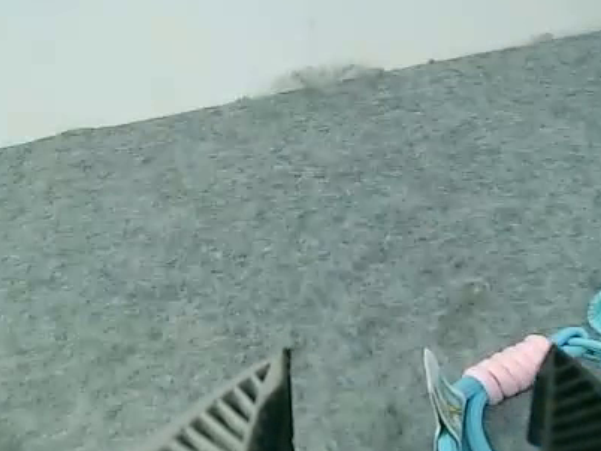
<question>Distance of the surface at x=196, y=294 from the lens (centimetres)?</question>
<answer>27.0</answer>
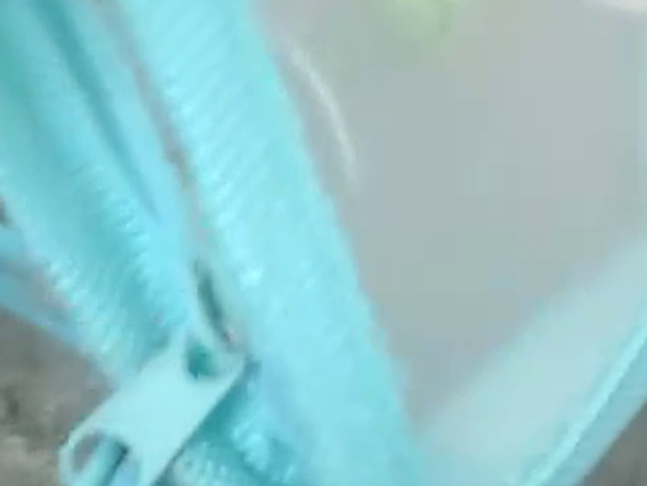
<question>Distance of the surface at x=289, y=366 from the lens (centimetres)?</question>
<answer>9.9</answer>
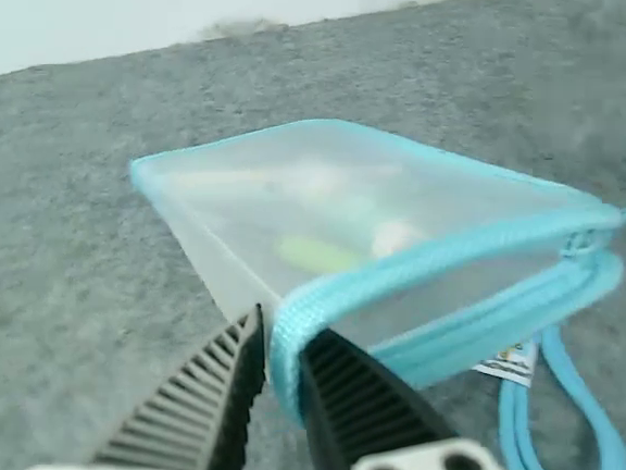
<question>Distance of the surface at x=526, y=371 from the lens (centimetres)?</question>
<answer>18.7</answer>
